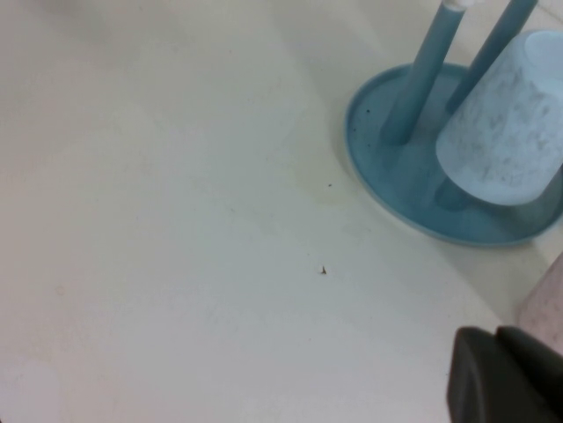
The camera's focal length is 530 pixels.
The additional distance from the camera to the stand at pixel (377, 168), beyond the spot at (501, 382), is 33.1 cm.
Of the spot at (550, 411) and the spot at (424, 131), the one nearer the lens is the spot at (550, 411).
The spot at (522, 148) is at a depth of 31.1 cm.
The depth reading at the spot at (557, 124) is 29.5 cm.
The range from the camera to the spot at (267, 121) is 43.7 cm.
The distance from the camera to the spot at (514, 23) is 38.5 cm.
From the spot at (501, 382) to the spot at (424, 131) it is 38.7 cm.
